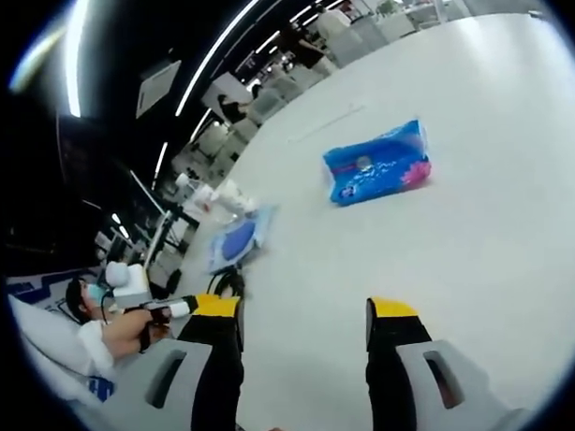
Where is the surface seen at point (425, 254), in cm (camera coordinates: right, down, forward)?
(11.0, 3.2, 12.9)

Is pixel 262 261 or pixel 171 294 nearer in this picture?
pixel 262 261

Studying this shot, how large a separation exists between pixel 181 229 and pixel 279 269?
212.5 cm

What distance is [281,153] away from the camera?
1.726 feet

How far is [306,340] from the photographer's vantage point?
0.164 metres

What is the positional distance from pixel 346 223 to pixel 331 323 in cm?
10.9

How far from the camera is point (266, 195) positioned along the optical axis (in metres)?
0.427

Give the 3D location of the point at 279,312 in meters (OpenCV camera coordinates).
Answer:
(-0.011, 0.113, 0.211)

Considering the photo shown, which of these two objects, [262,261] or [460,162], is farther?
[262,261]

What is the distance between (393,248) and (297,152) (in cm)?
34.4

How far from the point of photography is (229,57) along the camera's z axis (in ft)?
12.102

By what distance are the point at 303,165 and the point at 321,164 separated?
5.4 centimetres

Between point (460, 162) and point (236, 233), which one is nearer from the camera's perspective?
point (460, 162)

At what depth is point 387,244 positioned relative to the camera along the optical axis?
0.163m

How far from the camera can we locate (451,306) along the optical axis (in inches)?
3.56

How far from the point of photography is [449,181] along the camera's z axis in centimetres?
13.9

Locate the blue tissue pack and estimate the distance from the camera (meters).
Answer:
[378,164], 0.214 meters

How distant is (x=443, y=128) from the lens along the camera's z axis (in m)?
0.168
